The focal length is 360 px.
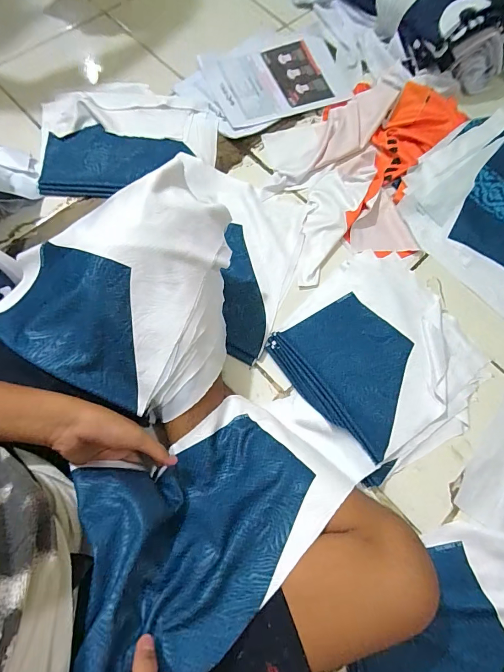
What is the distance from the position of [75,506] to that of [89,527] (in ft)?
0.113

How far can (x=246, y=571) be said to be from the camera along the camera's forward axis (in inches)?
14.59

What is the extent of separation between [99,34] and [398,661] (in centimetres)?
133.7

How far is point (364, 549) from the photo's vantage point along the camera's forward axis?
15.04 inches

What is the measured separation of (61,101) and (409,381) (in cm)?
85.8

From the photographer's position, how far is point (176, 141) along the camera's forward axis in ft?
2.412

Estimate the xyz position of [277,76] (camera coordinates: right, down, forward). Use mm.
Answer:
(58, -597, 846)

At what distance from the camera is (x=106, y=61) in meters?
0.934

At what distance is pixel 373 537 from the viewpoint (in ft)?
1.282

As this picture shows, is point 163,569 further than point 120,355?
No

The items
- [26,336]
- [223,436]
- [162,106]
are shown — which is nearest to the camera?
[26,336]

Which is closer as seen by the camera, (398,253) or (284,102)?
(398,253)

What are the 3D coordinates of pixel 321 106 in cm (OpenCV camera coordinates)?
(15.2, -49.9, 79.6)

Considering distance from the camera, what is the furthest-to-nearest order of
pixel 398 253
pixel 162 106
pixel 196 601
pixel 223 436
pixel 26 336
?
pixel 162 106 → pixel 398 253 → pixel 223 436 → pixel 26 336 → pixel 196 601

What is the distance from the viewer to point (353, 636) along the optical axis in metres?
0.345

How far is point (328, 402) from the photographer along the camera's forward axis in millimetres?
574

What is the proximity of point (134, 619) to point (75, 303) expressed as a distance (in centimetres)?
32.3

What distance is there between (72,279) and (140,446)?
208 millimetres

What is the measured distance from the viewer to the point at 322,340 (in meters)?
0.607

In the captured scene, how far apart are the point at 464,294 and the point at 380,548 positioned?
476 mm

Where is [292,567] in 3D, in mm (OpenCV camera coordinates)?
(42, 241, 372)

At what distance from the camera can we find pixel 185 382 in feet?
1.502

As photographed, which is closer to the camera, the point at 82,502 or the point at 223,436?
the point at 82,502
